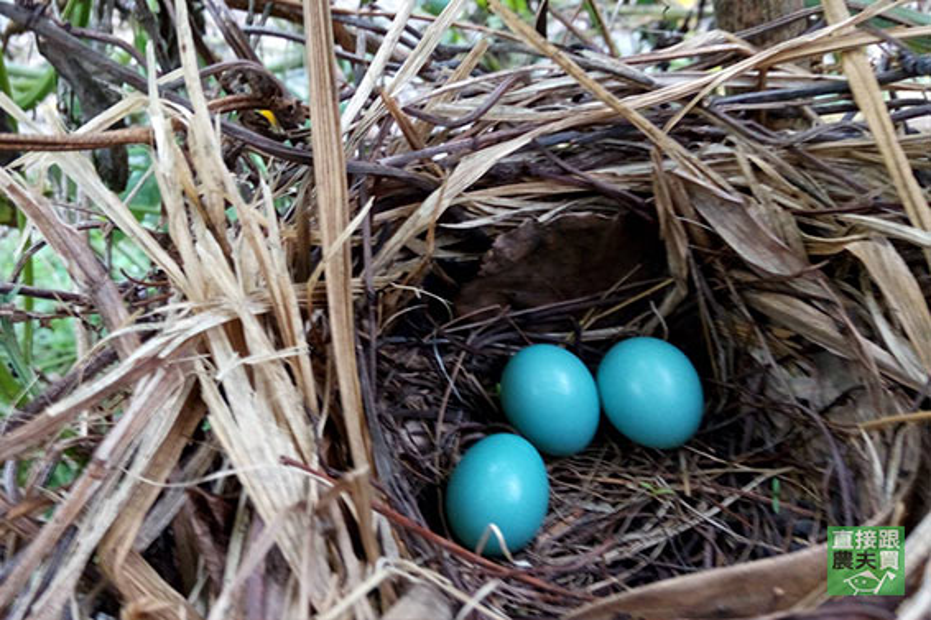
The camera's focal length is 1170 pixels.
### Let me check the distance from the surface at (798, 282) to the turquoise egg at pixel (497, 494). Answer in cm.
7.9

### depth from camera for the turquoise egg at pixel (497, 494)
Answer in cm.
24.4

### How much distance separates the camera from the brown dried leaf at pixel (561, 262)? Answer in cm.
26.8

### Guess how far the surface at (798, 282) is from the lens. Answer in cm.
25.3

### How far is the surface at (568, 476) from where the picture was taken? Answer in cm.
27.3

